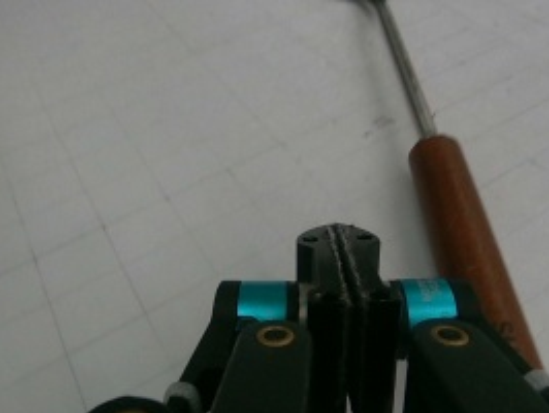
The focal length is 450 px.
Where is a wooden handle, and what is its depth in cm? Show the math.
Pixel: (467, 255)
Edge pixels: (438, 269), (496, 247)
Apparent span = √((496 - 438)² + (269 - 247)²) = 62 px
Actual span ≈ 1.8 cm
Distance from the camera = focal length · actual span / apparent span = 450 · 1.8 / 62 = 13.1 cm
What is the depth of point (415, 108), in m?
0.183
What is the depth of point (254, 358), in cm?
6.5
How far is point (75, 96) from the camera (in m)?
0.200
